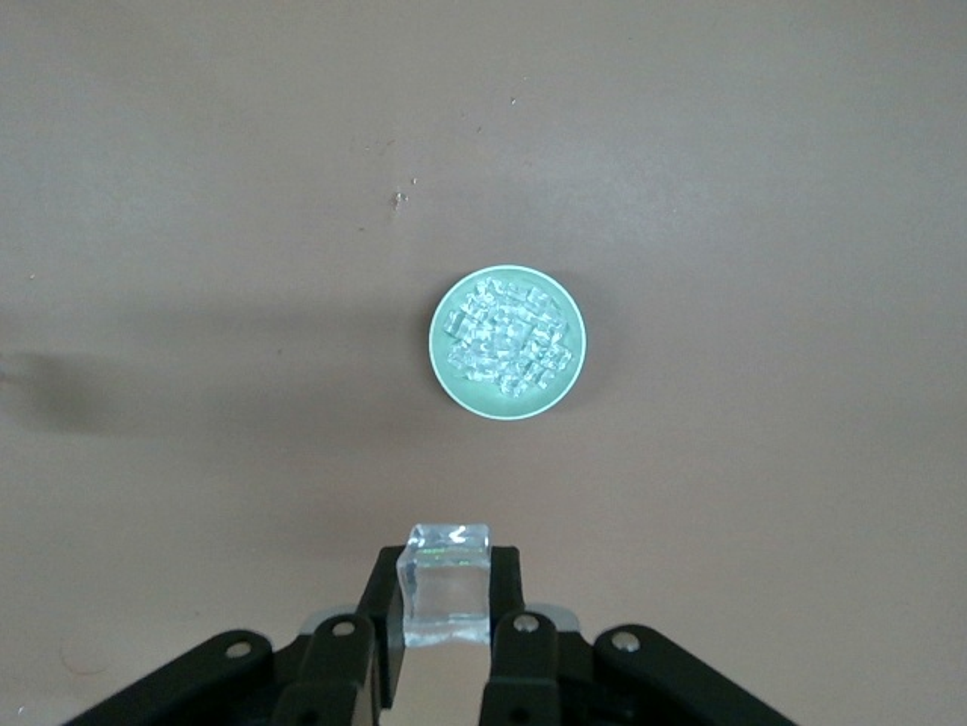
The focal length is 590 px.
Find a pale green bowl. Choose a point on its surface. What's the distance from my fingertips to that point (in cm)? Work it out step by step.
Where the fingertips would meet: pixel (448, 578), depth ≈ 16.4 cm
Pale green bowl: pixel (481, 400), depth ≈ 52.6 cm
Ahead = object depth - fingertip depth = 52.6 - 16.4 = 36.2 cm
Right of the fingertips ≈ 0.6 cm
Down from the fingertips ≈ -2.9 cm
Distance = √(ahead² + right² + down²) = √(36.2² + 0.6² + (-2.9)²) = 36.3 cm
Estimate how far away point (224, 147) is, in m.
0.521
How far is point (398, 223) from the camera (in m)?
0.531
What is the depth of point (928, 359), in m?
0.542
